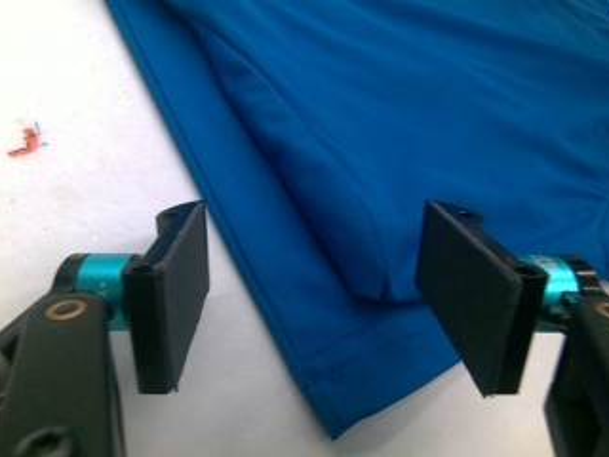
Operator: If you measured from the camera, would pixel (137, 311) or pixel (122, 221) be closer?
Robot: pixel (137, 311)
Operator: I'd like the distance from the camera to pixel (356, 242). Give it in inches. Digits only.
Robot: 4.2
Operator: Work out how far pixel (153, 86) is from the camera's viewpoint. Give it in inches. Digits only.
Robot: 5.6
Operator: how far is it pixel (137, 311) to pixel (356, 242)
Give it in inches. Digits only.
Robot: 2.3
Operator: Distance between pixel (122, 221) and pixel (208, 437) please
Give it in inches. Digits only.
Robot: 2.4
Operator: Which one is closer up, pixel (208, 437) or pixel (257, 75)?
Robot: pixel (208, 437)
